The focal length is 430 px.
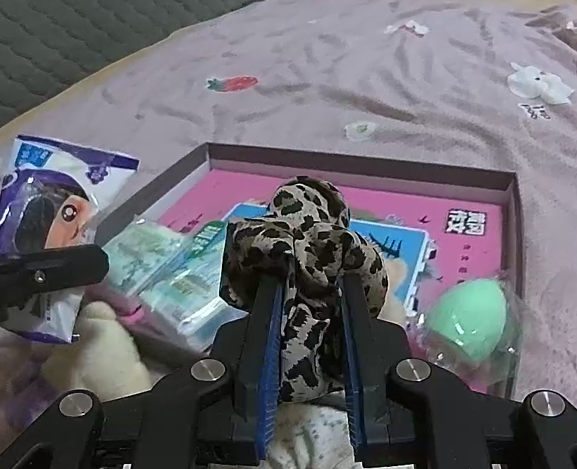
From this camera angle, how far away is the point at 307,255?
119mm

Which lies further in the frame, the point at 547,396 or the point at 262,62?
the point at 262,62

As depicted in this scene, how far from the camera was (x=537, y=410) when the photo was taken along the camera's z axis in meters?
0.065

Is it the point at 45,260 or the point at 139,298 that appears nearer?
the point at 45,260

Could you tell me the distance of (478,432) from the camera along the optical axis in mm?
64

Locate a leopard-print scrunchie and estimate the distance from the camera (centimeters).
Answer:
(304, 232), 12.6 centimeters

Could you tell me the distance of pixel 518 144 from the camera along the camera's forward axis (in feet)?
1.218

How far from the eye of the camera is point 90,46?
2.470 feet

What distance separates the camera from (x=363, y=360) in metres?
0.086

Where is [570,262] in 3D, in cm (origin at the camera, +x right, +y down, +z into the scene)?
(20.0, 2.6, 26.5)

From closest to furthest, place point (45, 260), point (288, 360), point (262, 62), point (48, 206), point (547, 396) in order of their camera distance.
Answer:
point (547, 396) → point (288, 360) → point (45, 260) → point (48, 206) → point (262, 62)

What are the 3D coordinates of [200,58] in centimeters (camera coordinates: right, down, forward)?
(-15.5, -29.9, 69.5)

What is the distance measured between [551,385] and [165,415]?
21.5cm

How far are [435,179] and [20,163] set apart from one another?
0.307 meters

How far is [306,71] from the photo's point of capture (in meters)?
0.588

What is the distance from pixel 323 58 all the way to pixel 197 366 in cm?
61.1

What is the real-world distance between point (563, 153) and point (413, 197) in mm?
165

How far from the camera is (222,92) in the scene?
576 millimetres
